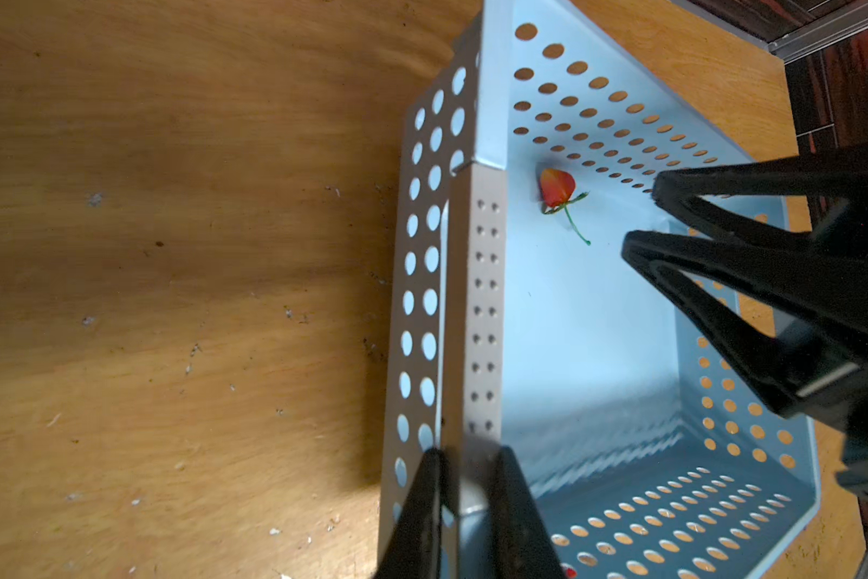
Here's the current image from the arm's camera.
Q: how far are the fingertips from the basket near (544, 356)? Roughly is fine. Don't use digits. -> Thirteen centimetres
